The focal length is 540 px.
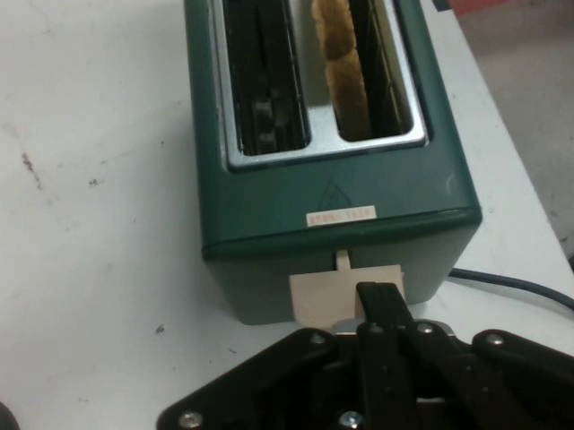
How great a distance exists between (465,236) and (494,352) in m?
0.13

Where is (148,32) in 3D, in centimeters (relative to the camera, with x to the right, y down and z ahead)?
(-12.8, -16.8, 50.3)

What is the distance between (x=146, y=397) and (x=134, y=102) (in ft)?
0.81

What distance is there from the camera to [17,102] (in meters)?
0.48

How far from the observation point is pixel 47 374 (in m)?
0.38

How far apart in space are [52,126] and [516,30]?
45.89 inches

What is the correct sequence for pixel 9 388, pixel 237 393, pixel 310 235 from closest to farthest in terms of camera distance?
pixel 237 393, pixel 310 235, pixel 9 388

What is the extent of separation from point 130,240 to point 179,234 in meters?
0.04

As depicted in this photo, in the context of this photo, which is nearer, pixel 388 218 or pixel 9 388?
pixel 388 218

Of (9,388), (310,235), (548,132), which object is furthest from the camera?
(548,132)

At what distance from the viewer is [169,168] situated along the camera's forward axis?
1.457 feet

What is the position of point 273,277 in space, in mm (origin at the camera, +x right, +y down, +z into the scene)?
(-7, 32, 273)

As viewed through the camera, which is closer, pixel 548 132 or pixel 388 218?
pixel 388 218

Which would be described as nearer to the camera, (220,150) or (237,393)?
(237,393)

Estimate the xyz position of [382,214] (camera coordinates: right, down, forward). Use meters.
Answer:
(0.042, 0.000, 0.242)

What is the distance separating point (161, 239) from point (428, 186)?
23.9 cm

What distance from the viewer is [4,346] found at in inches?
15.50

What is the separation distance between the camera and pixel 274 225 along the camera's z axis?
0.24 metres

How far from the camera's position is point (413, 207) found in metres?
0.24

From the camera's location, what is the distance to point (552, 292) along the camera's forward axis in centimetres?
37.8

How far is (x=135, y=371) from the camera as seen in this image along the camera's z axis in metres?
0.38

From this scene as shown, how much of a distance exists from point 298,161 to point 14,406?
0.28 m

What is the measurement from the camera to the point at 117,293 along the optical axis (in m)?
0.41
